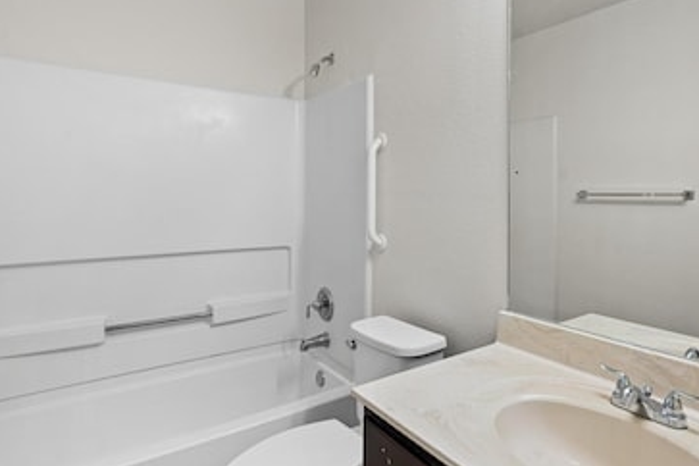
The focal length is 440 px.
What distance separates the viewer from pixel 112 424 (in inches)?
87.1

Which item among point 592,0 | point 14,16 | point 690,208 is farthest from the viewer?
point 14,16

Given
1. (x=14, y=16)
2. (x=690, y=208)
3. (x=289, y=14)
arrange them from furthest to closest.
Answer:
(x=289, y=14), (x=14, y=16), (x=690, y=208)

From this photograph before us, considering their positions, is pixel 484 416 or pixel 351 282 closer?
pixel 484 416

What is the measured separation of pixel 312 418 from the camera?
1.93 metres

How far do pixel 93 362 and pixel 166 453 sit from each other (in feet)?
2.31

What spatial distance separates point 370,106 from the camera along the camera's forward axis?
6.21 ft

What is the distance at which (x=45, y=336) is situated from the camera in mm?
2101

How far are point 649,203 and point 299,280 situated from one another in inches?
76.9

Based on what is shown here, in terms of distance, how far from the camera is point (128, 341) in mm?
2265

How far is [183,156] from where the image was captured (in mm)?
2312

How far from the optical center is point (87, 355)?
219 centimetres

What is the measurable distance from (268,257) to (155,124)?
0.88 metres

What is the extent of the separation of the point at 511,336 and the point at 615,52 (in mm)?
837

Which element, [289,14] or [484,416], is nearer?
[484,416]

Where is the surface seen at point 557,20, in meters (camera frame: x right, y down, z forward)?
(0.60, -0.61, 1.13)

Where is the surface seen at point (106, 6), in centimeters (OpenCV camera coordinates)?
(-110, -107, 216)

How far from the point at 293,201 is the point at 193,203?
0.53 m

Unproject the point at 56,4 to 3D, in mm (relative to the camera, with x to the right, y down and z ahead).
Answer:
(-1256, -1019, 2076)

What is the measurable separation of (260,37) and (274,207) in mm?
953

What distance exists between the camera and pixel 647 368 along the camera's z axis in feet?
3.09

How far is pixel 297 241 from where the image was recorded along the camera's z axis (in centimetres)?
262
